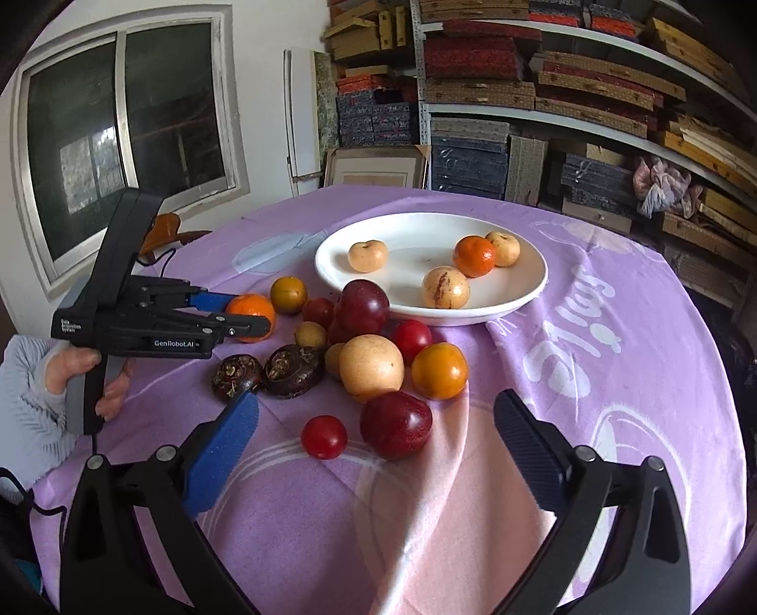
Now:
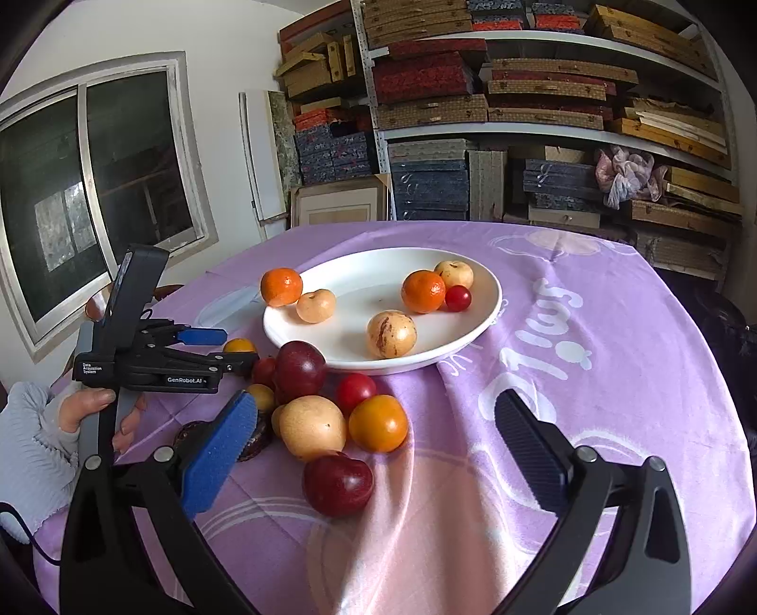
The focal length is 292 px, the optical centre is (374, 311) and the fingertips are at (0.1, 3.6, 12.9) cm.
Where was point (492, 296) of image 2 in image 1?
[539, 270]
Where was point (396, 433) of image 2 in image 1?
[458, 379]
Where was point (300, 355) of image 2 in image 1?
[368, 292]
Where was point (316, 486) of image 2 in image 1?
[378, 424]
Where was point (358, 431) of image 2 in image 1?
[421, 373]
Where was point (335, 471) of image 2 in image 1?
[399, 410]
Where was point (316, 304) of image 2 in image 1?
[371, 253]
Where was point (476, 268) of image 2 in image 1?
[523, 243]
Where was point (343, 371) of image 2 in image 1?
[402, 316]
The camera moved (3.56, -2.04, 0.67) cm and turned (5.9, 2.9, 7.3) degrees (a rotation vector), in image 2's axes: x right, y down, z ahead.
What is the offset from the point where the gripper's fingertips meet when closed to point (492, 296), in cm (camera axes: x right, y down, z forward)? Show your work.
In image 1: (539, 270)
Lens distortion: too large to triangulate
Depth by eye ≈ 27.6 cm
Right of the camera ≈ 11.9 cm
Down from the camera ≈ -1.5 cm
Offset = (right, down, depth) - fingertips = (11.9, -1.5, 27.6) - (0.1, 3.6, 12.9) = (11.8, -5.1, 14.7) cm
Would the fingertips close on that exact spot? no
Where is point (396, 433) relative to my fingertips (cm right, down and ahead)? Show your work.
In image 1: (458, 379)
Lens distortion: small
Without the rotation = (458, 379) rotated by (-5.9, -2.9, -7.3) degrees = (454, 400)
Disparity in x = 454 - 396 = 58 px
Pixels from centre = 454 - 374 = 80 px
Depth = (focal length · move right - pixels from centre · move ahead) / disparity = (292 · 3.56 - 80 · 0.67) / 58 = (1039.52 - 53.6) / 58 = 985.92 / 58 = 17.0 cm
Right of the camera ≈ 1.4 cm
Down from the camera ≈ 7.6 cm
Offset = (right, down, depth) - fingertips = (1.4, 7.6, 17.0) - (0.1, 3.6, 12.9) = (1.3, 4.0, 4.1) cm
Would the fingertips close on that exact spot? no
